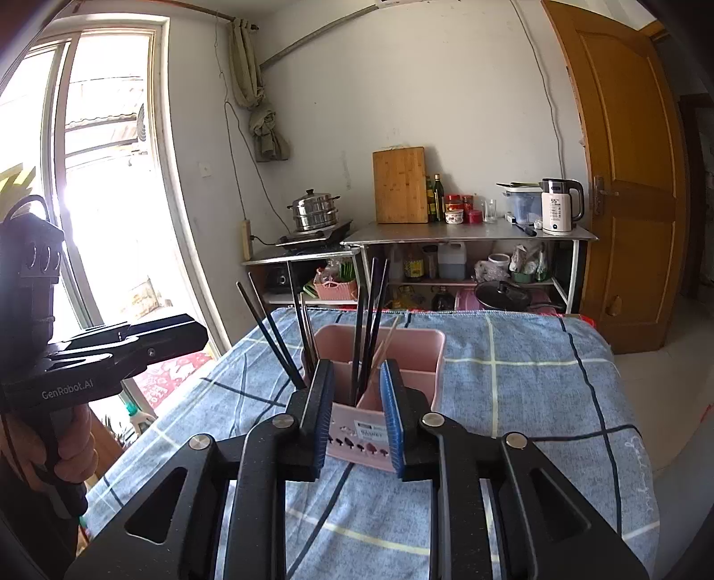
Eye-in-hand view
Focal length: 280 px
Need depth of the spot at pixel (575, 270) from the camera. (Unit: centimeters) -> Depth: 92.2 cm.
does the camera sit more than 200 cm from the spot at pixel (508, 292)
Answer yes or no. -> no
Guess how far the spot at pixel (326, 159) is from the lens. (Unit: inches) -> Its depth is about 62.0 in.
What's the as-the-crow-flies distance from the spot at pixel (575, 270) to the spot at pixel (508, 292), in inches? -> Best guess: 14.1 in.
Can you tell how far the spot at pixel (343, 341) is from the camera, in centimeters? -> The spot at pixel (343, 341) sits about 32.9 cm away.
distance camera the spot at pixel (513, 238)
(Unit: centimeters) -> Somewhere near 97.2 cm.
